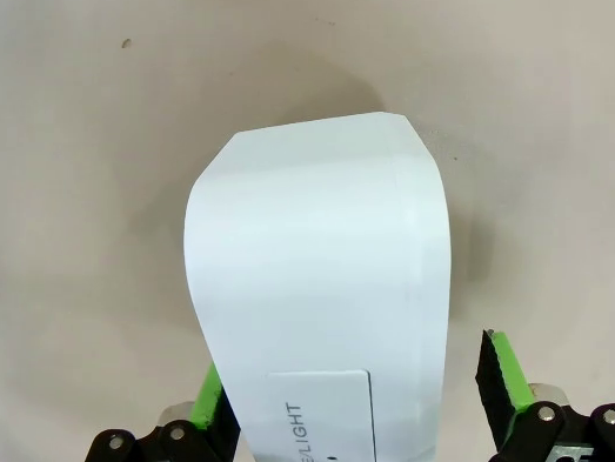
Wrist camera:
[request] How far off is the surface at x=448, y=73 from whoever took this picture?
[A] 173 mm [B] 87 mm [C] 123 mm [D] 61 mm
[reply] C
[request] What's the camera depth reading for the surface at x=20, y=22?
[A] 68 mm [B] 114 mm
[reply] B
[request] How far is the surface at x=373, y=457 from me, looking through this camera?
[A] 95 mm [B] 24 mm [C] 61 mm [D] 38 mm
[reply] A
